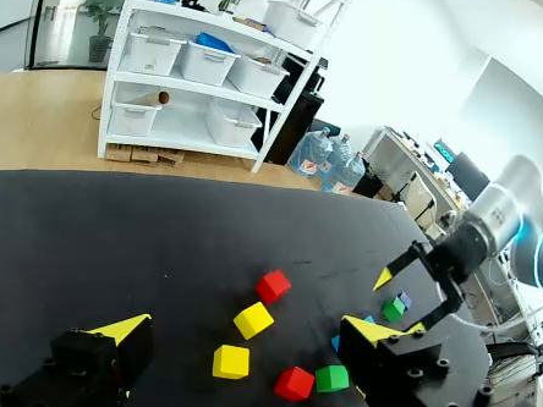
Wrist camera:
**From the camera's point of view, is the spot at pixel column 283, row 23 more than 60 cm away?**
Yes.

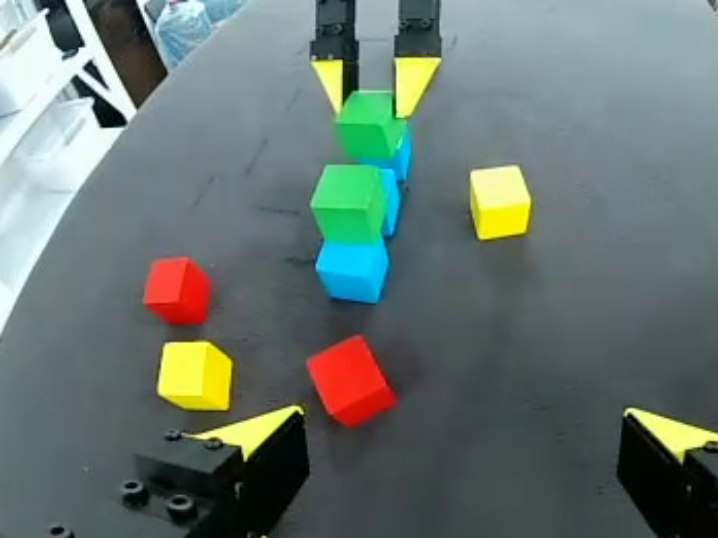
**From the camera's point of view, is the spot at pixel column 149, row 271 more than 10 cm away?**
Yes.

